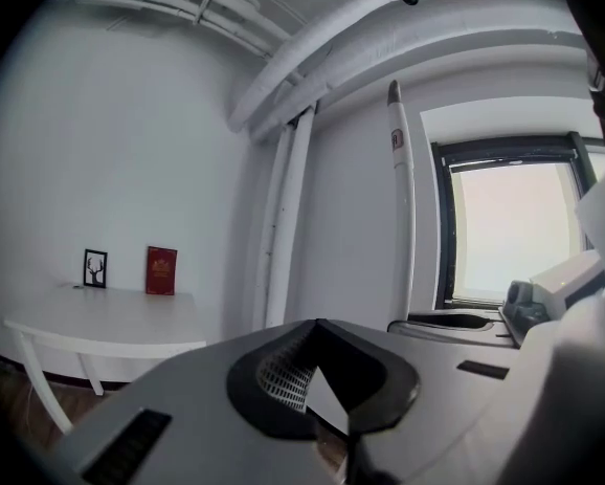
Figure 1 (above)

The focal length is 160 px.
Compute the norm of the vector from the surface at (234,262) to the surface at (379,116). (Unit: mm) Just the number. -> 1277
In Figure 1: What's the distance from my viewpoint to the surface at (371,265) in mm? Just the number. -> 627
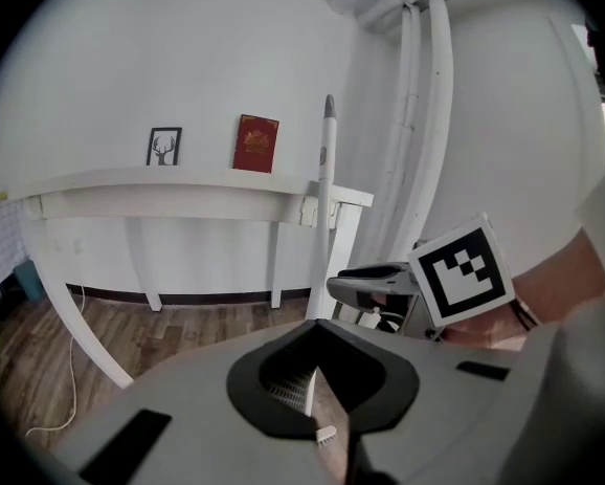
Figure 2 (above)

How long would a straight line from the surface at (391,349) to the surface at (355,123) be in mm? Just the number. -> 1019
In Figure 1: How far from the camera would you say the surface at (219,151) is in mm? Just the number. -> 966
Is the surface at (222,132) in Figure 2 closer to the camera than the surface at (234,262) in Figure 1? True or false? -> true
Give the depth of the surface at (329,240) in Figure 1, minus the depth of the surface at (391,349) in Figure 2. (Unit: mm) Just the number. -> 764
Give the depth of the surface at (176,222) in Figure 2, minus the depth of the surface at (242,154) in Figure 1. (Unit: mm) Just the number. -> -445
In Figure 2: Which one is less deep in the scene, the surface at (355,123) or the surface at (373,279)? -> surface at (373,279)
